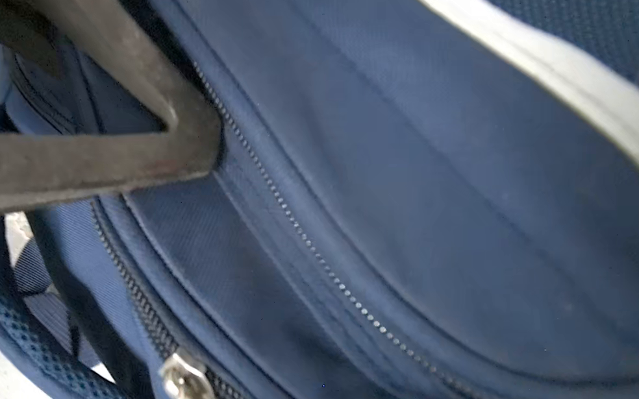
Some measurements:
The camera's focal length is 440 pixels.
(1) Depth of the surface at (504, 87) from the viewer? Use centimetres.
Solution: around 10.2 cm
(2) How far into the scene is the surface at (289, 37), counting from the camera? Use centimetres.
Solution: around 10.7 cm
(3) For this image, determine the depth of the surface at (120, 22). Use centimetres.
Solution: around 9.0 cm
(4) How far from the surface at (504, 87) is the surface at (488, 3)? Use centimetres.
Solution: around 1.8 cm
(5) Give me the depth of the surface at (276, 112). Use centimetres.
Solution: around 9.9 cm
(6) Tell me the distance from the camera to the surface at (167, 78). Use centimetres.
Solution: around 9.8 cm
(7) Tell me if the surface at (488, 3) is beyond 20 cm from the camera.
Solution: no
